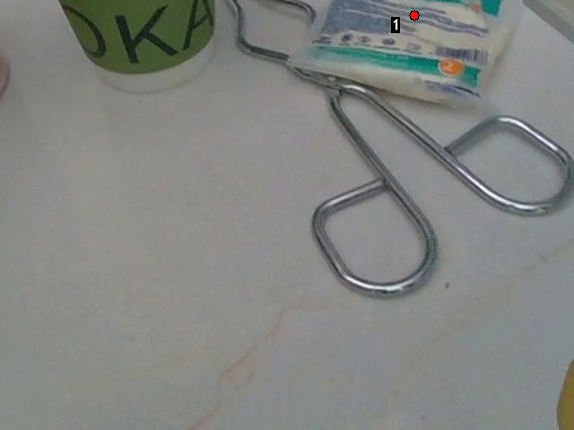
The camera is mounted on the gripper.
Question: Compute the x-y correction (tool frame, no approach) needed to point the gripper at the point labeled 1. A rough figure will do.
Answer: right 73 millimeters, up 10 millimeters

